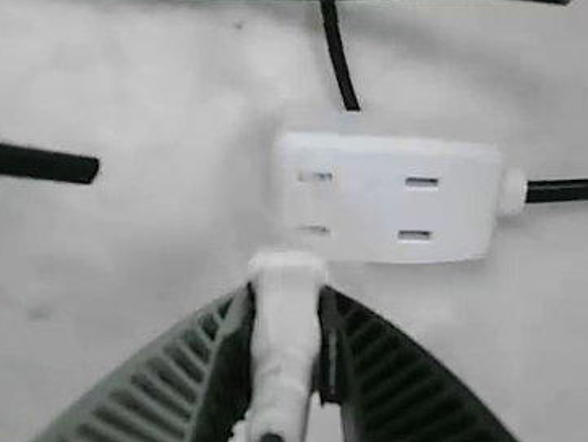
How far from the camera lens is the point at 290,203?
0.177 m

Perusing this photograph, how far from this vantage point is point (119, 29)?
184 millimetres

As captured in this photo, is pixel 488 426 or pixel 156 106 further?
pixel 156 106

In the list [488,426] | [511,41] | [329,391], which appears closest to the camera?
[488,426]

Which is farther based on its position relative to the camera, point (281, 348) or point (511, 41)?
point (511, 41)

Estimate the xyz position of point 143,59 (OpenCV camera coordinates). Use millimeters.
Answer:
(-39, -41, 186)

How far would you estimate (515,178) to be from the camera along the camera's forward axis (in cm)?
18.1

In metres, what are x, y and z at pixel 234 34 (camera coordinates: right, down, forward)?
(-0.015, -0.047, 0.181)

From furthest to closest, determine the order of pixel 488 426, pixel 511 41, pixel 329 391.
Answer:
pixel 511 41 → pixel 329 391 → pixel 488 426

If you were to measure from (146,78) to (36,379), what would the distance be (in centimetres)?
10.0

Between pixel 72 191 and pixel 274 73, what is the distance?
66 millimetres

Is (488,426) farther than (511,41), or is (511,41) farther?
(511,41)

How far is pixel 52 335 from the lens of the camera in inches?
8.62

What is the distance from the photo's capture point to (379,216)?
0.577ft

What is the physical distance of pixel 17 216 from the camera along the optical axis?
20.7 centimetres

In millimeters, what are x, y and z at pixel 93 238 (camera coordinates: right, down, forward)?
(-56, 5, 206)

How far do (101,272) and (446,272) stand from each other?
0.096 meters

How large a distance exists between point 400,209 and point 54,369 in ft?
0.387

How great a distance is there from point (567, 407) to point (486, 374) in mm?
25

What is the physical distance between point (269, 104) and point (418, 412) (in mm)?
104

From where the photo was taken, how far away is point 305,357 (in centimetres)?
12.0

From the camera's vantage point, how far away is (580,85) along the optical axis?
0.578 feet

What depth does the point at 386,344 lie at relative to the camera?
11.7cm
